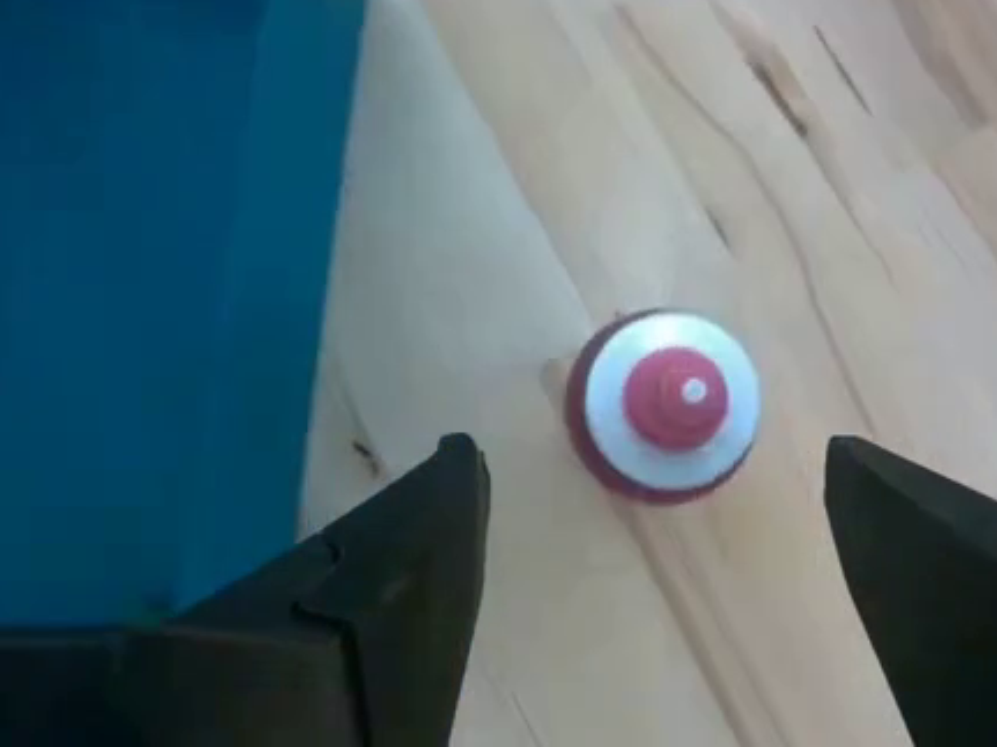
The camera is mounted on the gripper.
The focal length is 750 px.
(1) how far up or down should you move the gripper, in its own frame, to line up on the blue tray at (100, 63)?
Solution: 2.1 in up
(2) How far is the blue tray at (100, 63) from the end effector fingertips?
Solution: 8.8 in
